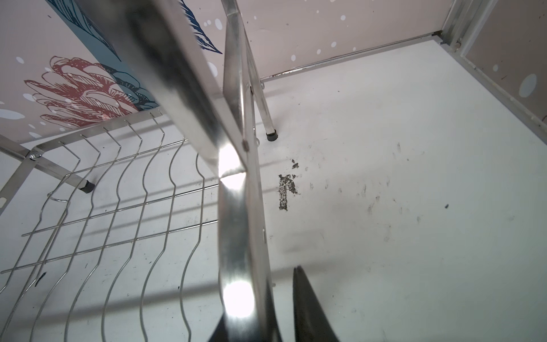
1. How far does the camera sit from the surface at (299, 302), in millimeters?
Around 71 mm.
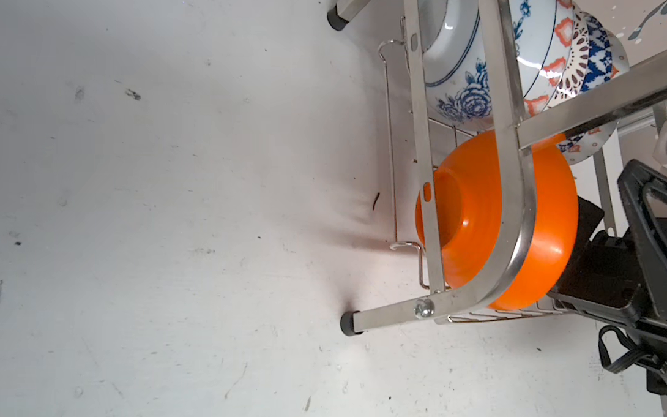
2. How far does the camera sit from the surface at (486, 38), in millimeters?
Around 207 mm.
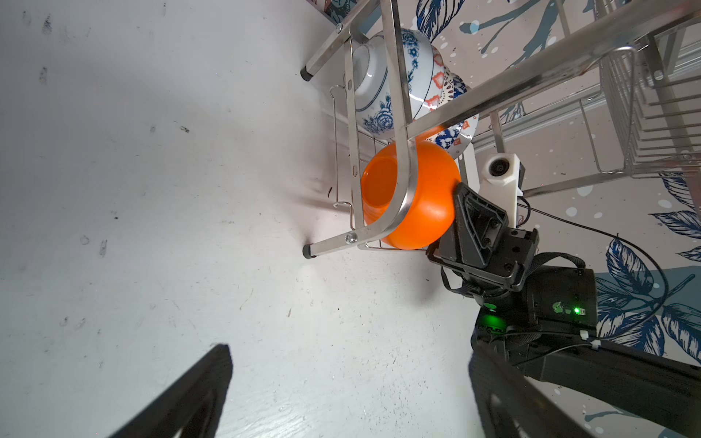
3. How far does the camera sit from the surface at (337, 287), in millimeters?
Around 309 mm.
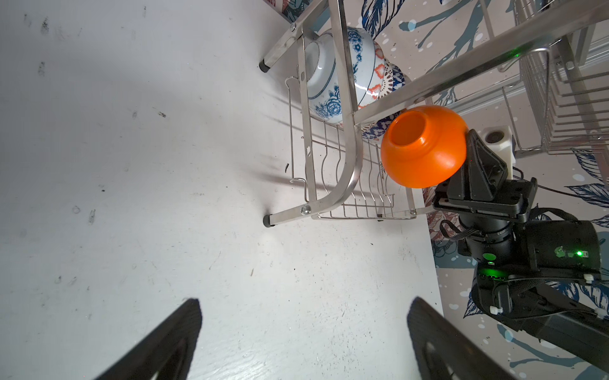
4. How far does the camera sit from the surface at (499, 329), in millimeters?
Around 621 mm.
